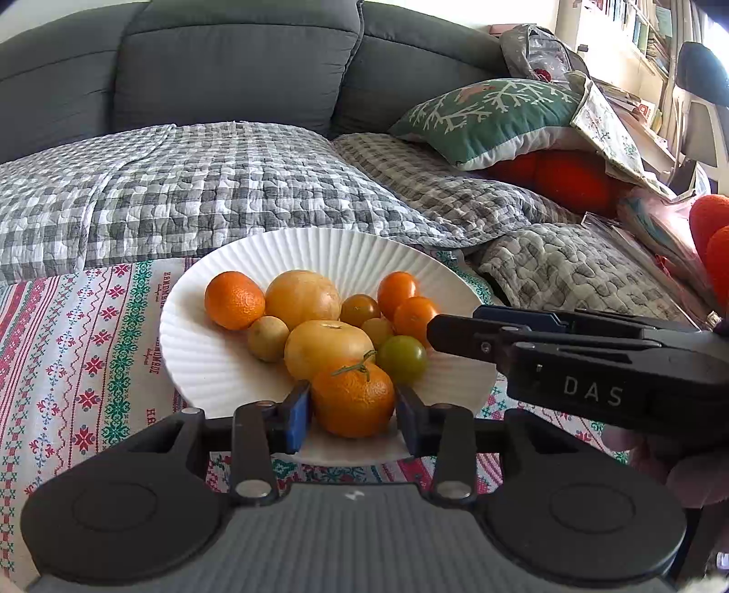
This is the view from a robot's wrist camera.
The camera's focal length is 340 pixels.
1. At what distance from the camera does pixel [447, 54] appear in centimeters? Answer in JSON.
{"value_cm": 69.7}
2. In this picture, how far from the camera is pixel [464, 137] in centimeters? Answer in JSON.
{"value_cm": 41.7}
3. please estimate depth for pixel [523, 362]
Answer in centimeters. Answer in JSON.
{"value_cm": 10.4}
